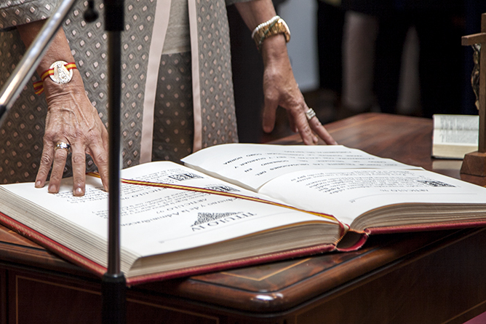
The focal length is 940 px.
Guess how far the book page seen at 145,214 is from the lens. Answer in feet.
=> 4.0 feet
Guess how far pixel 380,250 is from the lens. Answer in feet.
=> 4.0 feet
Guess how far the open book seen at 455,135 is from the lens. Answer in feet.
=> 6.0 feet
